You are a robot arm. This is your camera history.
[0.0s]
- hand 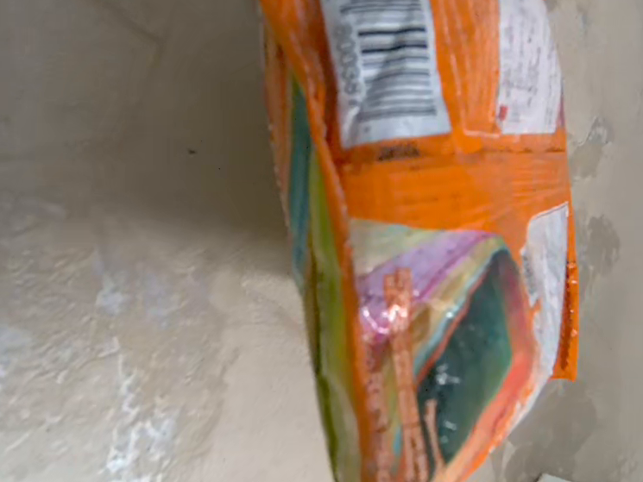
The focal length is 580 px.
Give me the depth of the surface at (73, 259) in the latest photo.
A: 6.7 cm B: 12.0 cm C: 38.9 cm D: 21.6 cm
B
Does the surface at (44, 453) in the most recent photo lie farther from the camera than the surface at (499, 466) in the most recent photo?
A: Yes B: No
B
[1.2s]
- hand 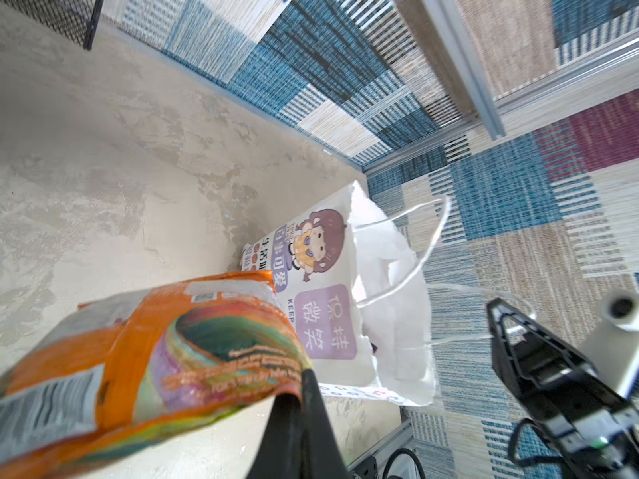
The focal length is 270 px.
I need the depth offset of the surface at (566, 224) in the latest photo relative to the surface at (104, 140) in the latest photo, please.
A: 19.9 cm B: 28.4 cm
B
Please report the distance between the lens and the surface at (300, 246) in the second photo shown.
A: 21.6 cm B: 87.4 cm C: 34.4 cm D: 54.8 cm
C
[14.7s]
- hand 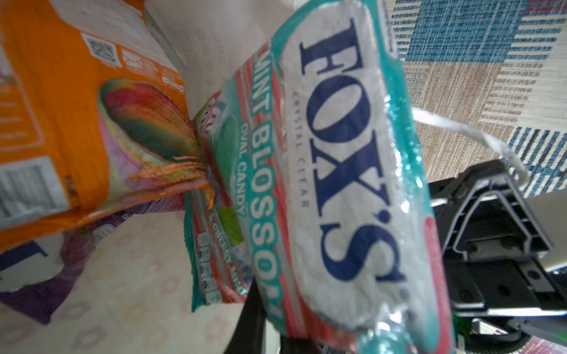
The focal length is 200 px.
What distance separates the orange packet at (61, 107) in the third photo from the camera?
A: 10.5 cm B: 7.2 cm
B
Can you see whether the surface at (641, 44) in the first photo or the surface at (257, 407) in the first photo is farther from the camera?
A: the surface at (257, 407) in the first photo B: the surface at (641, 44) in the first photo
B
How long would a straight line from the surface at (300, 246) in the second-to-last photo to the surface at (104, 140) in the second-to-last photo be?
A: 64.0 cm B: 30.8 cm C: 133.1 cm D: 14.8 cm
B
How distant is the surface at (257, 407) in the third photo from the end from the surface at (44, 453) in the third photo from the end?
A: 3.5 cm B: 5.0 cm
B
